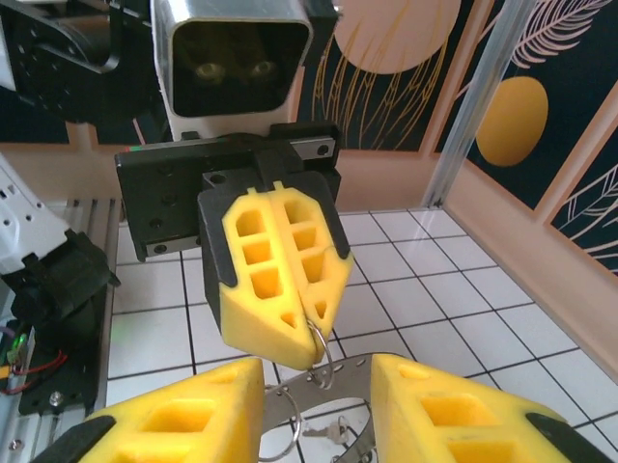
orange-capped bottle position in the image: Orange-capped bottle not visible
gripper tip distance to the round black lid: Not in view
